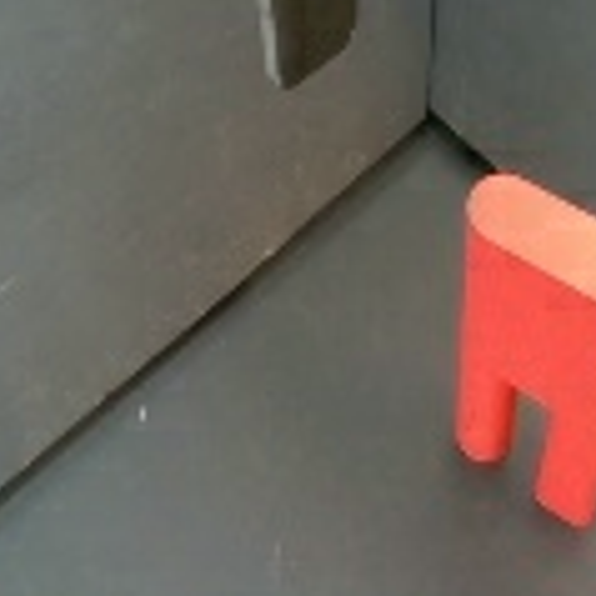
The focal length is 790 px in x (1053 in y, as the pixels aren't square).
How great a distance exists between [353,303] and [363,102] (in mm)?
79

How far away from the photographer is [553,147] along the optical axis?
362 mm

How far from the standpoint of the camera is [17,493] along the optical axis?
337 mm

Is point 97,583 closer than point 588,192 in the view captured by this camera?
Yes

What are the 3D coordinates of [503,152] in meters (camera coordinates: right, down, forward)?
(0.101, -0.054, 0.379)

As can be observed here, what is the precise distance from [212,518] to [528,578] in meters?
0.126

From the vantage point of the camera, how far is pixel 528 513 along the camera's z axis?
11.84 inches

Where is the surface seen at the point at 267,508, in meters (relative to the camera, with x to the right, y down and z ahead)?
(-0.011, 0.064, 0.318)

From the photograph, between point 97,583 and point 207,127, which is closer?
point 97,583

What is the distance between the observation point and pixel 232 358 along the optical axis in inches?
14.06

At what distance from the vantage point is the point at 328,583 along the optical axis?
0.980 ft

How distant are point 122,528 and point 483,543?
0.471 feet

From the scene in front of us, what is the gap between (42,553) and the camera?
1.054ft

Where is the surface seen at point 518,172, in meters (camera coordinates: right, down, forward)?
(0.107, -0.046, 0.374)

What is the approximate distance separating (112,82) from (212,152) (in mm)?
47

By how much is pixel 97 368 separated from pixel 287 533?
98 mm

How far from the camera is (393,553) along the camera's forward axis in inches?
11.86

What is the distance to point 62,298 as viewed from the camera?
13.30 inches

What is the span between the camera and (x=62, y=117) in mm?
338

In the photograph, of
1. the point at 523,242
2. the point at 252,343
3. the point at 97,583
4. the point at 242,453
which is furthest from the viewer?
the point at 252,343

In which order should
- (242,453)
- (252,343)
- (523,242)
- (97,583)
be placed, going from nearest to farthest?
(523,242), (97,583), (242,453), (252,343)

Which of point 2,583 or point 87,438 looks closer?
point 2,583

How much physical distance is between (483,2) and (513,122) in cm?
5.0
